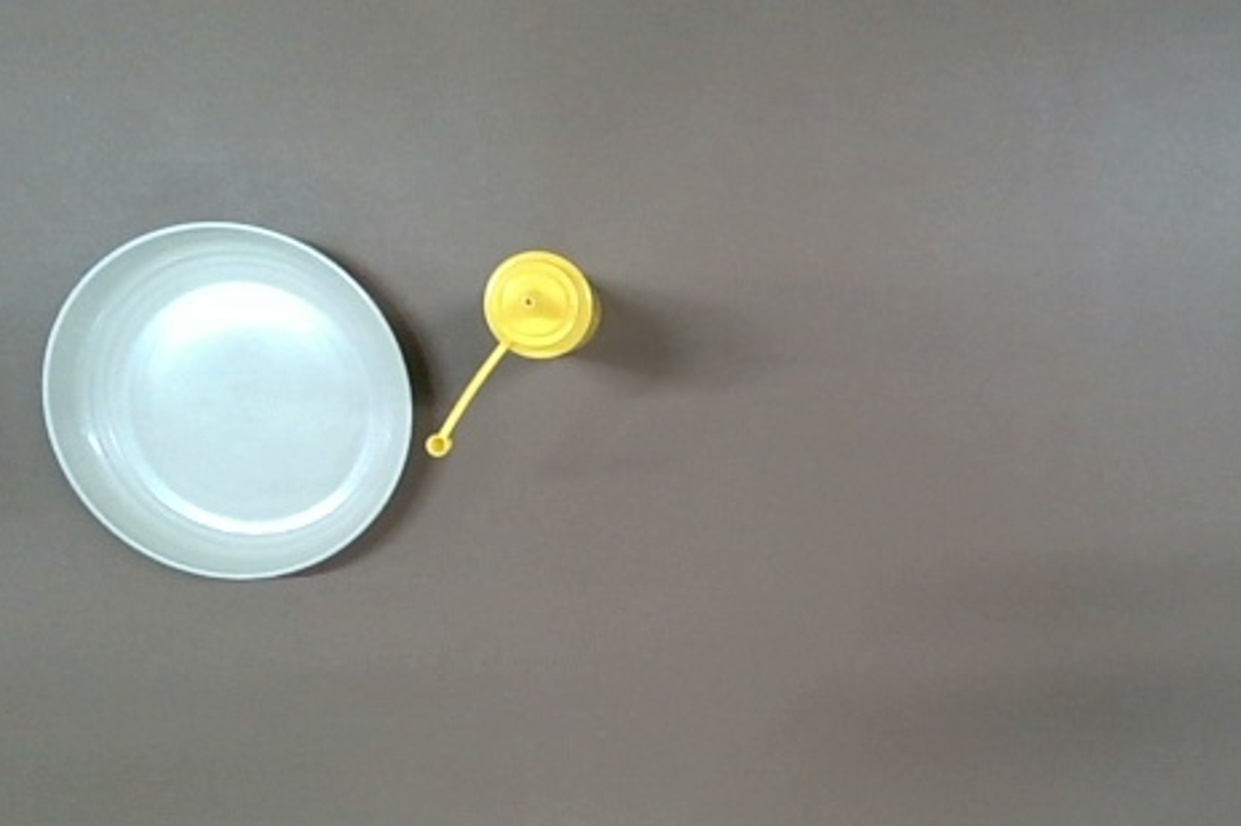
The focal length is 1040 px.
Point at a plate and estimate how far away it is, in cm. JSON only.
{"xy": [223, 375], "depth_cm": 58.6}
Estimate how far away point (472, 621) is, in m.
0.627
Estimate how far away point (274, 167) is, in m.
0.576
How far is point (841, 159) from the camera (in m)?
0.597
